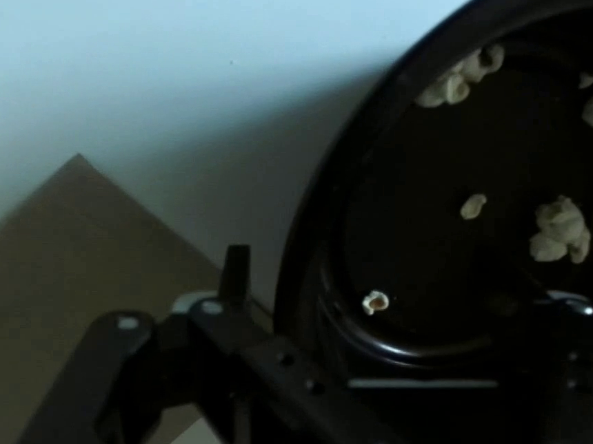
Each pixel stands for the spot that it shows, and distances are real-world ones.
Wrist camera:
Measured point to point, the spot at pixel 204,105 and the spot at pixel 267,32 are 2.8 centimetres apart.
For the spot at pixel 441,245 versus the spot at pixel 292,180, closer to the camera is the spot at pixel 292,180.
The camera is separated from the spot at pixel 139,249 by 16.2 centimetres.
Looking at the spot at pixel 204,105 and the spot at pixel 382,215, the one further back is the spot at pixel 382,215.
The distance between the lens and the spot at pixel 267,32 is 14.5 centimetres.
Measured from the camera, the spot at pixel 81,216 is 15.2 centimetres away.
